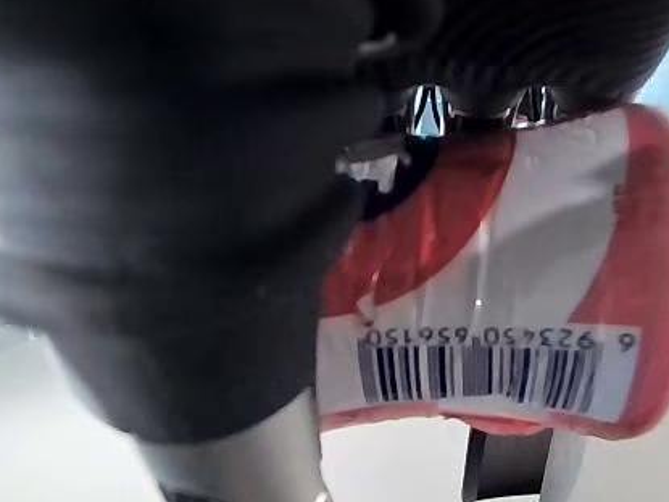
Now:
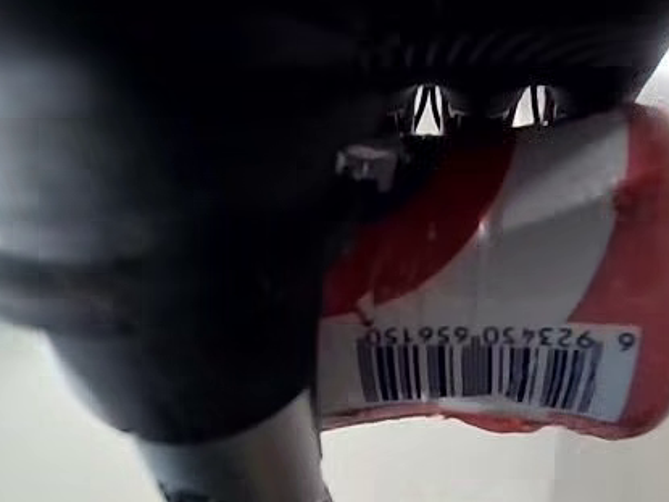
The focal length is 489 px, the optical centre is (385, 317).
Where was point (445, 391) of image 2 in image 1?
on the gripper
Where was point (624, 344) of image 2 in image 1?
moved
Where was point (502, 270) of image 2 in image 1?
moved
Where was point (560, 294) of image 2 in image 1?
moved
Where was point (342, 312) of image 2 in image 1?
moved
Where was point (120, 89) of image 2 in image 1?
on the gripper
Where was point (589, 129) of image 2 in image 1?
on the gripper
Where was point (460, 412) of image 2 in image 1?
on the gripper
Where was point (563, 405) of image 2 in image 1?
on the gripper
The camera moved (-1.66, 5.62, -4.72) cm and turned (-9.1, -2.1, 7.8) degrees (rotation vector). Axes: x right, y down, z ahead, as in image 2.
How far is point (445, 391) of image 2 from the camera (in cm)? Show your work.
Same point in image 1: it moves with the camera, so can't triangulate
Depth ≈ 9.4 cm
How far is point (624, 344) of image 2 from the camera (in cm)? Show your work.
Same point in image 1: it moved, so can't triangulate
Depth ≈ 8.7 cm
